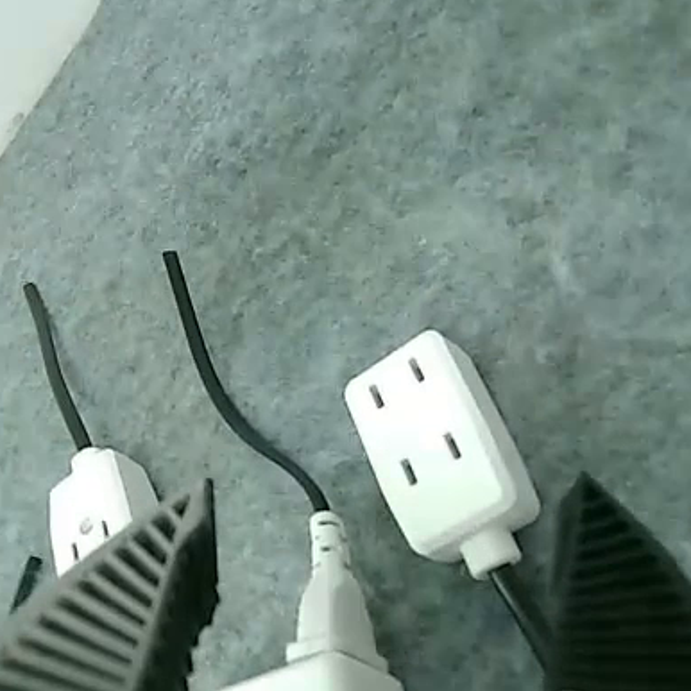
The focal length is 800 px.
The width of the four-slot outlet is 1.2 inches.
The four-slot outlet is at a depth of 7.2 inches.
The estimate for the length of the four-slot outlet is 2.2 inches.
